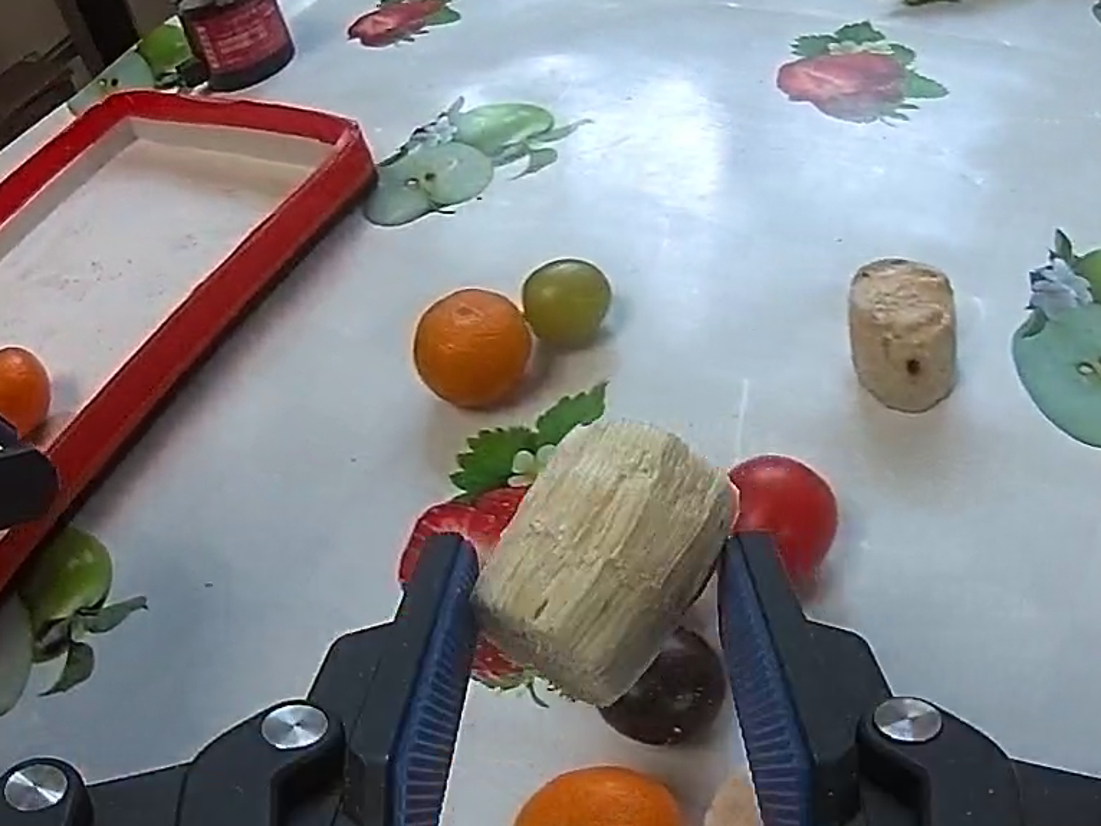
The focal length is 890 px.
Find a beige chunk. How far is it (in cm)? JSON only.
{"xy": [613, 543], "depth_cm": 11.1}
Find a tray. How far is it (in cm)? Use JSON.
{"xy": [150, 226], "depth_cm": 37.3}
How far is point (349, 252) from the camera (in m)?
0.34
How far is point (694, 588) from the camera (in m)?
0.12
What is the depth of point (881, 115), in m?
0.34
